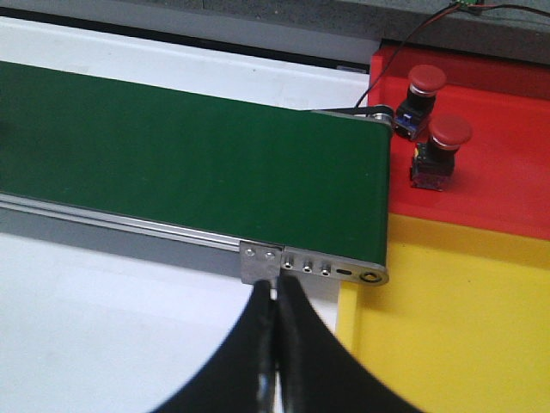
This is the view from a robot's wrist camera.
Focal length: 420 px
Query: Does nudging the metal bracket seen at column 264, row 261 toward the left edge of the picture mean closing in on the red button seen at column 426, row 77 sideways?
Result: No
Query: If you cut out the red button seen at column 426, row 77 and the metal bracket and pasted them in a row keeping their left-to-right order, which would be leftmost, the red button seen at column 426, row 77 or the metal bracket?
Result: The metal bracket
